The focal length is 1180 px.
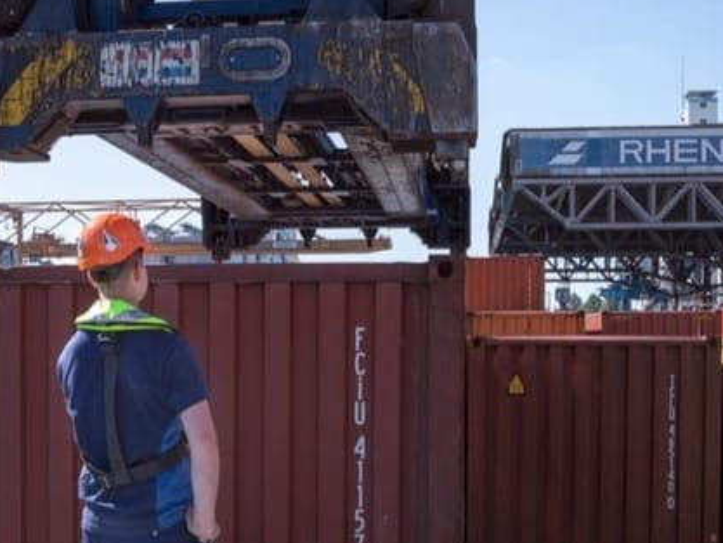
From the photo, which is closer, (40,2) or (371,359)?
(40,2)

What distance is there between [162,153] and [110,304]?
2784 mm

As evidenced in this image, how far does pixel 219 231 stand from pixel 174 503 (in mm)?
7025

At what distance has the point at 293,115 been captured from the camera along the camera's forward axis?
555 centimetres

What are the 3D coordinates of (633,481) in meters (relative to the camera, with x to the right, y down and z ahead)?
(1.77, 1.38, 7.98)

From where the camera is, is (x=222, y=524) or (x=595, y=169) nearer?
(x=222, y=524)

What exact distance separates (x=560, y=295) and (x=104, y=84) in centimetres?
4324

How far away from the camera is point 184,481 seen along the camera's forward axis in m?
3.94

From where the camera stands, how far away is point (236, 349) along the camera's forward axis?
264 inches

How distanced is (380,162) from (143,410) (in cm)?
336

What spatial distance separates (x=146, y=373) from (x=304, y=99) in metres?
1.91

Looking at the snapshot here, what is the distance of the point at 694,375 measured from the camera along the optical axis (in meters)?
8.05

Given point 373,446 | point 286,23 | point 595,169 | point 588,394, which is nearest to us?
point 286,23

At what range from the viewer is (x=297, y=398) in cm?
669

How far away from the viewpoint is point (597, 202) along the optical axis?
35.4 metres

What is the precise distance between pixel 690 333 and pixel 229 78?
9.07 metres

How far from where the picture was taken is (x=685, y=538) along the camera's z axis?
793cm

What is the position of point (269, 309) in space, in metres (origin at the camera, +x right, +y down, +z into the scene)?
(-0.52, 0.22, 6.67)

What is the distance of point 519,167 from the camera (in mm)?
34934

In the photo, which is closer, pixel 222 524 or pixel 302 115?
pixel 302 115

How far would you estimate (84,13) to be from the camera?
538 centimetres

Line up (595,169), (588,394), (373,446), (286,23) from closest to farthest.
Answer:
(286,23)
(373,446)
(588,394)
(595,169)

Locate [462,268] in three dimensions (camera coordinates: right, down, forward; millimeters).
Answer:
(547, -18, 6659)
